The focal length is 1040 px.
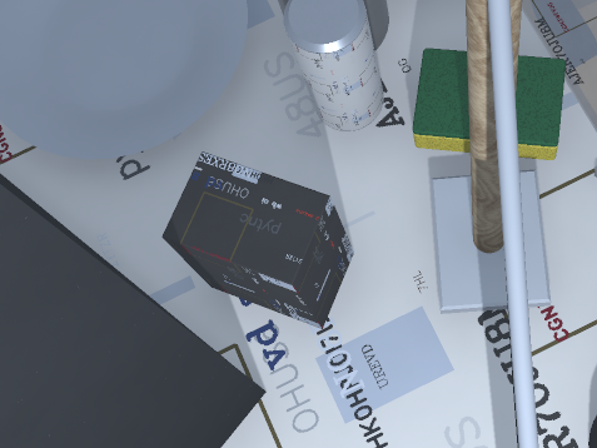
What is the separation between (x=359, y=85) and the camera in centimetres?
70.5

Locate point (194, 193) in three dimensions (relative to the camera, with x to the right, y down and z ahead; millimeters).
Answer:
(-63, -19, 640)

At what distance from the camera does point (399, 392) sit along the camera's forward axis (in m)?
0.71

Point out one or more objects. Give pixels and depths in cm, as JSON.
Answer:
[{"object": "box", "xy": [260, 238], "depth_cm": 62.4}, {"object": "can", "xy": [336, 53], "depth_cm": 65.1}, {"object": "sponge", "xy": [451, 108], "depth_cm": 72.9}]

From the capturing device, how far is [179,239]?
2.076ft

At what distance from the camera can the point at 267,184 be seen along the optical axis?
0.63 m

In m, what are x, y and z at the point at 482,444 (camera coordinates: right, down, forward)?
(0.123, 0.147, 0.685)

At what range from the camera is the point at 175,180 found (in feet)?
2.57

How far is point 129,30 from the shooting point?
82.5cm

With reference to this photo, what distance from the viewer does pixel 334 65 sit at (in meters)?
0.67

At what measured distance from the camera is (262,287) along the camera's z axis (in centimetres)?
66.1
